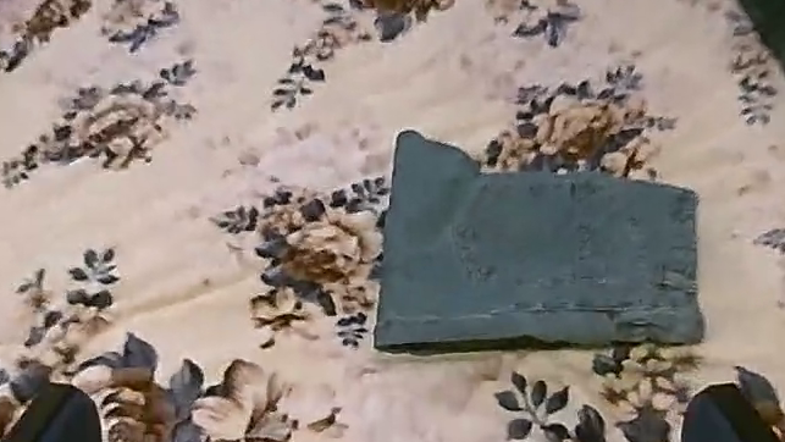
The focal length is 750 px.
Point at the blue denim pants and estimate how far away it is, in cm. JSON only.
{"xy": [539, 250], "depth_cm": 72.1}
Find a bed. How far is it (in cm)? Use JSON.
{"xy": [188, 128], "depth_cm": 90.5}
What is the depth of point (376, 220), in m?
0.790
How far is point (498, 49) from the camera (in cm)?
96.4
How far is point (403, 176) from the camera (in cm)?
80.4
